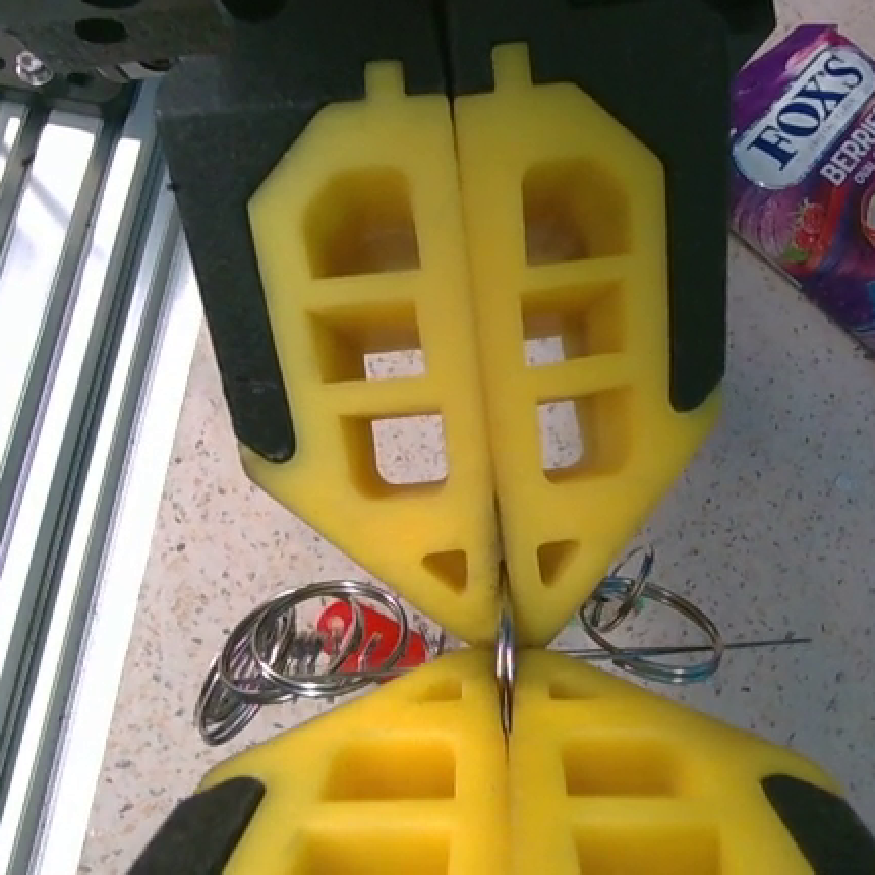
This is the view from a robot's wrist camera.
Q1. Approach-axis distance from fingertips to the red clip located at (357, 621), please. (in mm)
A1. About 157 millimeters, forward only.

Q2. How far to the side of the end effector does the red clip located at (357, 621) lie, in mm?
A2. Probably 54 millimeters left.

